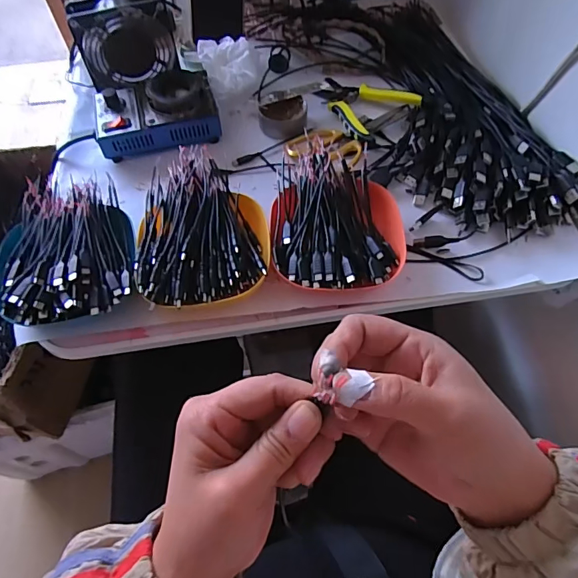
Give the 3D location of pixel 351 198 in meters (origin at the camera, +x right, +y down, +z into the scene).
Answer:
(0.067, -0.098, 0.479)

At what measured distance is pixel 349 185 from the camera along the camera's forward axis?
1.598ft

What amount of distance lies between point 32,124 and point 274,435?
152.7cm

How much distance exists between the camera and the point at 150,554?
0.23 metres

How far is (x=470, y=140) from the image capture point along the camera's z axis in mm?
524

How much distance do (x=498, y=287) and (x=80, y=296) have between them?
0.41m

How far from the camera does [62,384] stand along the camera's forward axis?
2.063ft

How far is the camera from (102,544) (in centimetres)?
25.3

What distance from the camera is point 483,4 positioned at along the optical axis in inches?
24.13

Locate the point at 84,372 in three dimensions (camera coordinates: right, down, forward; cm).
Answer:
(-31.5, 12.9, 68.7)

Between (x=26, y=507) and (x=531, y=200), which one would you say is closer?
(x=531, y=200)

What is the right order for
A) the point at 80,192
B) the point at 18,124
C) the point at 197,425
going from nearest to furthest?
1. the point at 197,425
2. the point at 80,192
3. the point at 18,124

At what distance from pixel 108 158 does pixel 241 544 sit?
0.49m

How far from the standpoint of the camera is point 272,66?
0.64 metres

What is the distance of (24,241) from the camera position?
0.46 meters

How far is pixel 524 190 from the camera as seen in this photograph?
1.557 ft

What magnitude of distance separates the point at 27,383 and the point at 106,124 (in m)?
0.33

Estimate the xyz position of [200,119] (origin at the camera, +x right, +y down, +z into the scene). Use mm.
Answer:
(-110, -211, 553)

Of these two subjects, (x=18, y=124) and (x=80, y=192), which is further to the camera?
(x=18, y=124)

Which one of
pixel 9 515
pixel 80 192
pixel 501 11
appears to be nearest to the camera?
pixel 80 192

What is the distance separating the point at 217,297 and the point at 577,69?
17.32 inches

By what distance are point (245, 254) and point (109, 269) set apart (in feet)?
0.44

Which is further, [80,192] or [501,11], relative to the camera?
[501,11]
